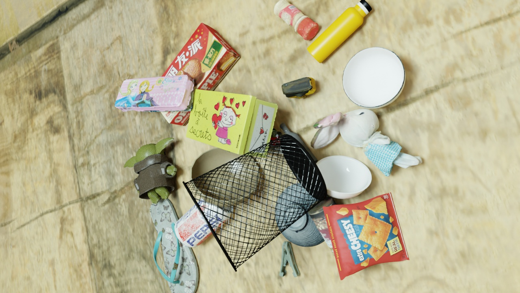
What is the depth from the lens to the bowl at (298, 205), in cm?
77.3
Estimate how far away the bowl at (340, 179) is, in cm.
72.7
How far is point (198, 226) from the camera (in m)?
0.835
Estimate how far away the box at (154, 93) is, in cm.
91.4
